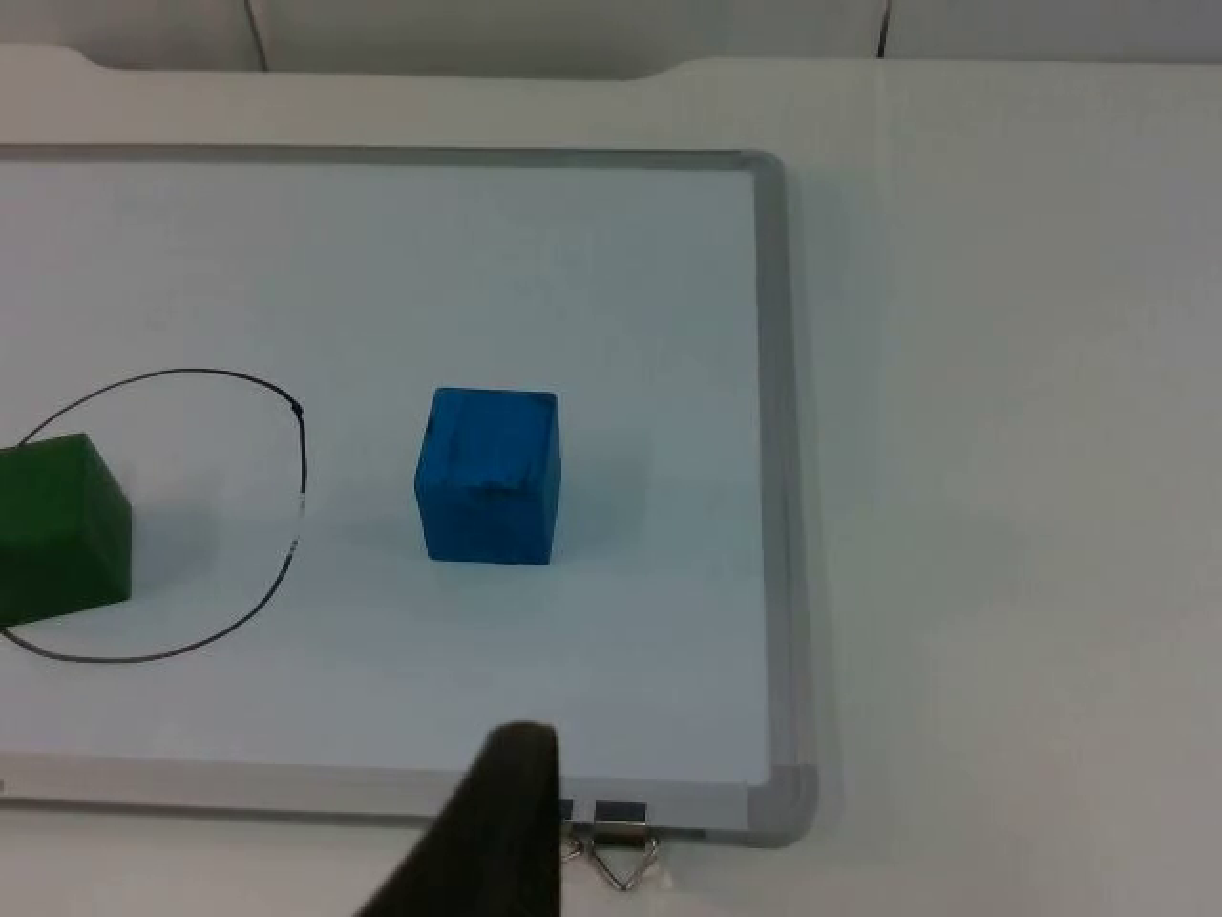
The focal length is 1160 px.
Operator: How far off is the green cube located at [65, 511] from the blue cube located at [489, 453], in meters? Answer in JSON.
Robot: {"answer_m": 0.156}
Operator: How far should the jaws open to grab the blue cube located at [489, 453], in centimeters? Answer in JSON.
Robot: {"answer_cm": 5.8}
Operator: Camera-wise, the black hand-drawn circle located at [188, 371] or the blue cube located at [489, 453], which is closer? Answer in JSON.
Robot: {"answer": "blue cube"}
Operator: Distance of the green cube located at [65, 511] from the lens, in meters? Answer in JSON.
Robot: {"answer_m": 0.432}
